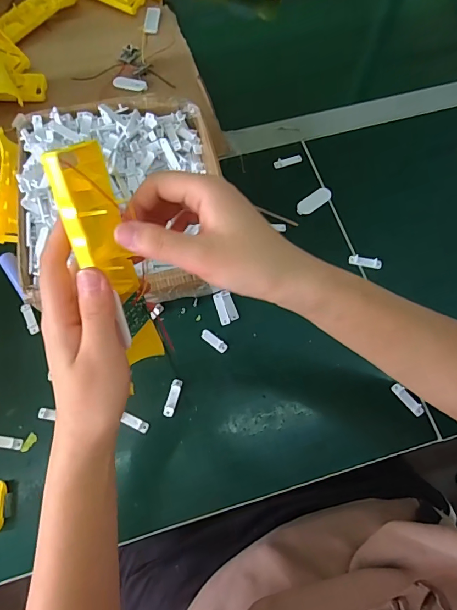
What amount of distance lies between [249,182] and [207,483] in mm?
356

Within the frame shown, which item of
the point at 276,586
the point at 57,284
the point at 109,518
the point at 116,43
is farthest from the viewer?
the point at 116,43

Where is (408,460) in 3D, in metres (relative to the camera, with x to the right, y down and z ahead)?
(0.246, 0.212, 0.556)

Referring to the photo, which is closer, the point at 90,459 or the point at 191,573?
the point at 90,459

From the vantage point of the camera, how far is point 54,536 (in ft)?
0.861

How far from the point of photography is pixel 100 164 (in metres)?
0.253

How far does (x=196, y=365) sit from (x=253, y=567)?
21.0cm

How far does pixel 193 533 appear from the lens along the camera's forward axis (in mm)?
444

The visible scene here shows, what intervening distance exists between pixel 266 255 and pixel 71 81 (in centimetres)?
51.1

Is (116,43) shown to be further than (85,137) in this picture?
Yes

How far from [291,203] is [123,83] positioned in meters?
0.305

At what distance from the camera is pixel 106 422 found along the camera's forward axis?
0.256 meters

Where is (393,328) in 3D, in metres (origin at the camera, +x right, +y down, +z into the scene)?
(0.114, 0.016, 0.283)

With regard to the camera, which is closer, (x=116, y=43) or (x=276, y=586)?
(x=276, y=586)

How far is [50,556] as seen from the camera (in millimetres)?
263

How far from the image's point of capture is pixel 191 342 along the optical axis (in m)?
0.441

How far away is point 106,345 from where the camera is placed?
9.71 inches

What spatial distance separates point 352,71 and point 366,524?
3.362ft

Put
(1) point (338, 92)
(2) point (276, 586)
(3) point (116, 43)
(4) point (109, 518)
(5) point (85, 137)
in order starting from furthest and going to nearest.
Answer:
(1) point (338, 92) → (3) point (116, 43) → (5) point (85, 137) → (2) point (276, 586) → (4) point (109, 518)

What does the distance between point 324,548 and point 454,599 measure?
0.157 meters

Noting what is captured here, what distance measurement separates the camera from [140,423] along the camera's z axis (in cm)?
40.6

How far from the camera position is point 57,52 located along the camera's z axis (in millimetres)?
603

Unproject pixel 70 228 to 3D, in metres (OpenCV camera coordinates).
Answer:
(-0.092, -0.044, 0.237)
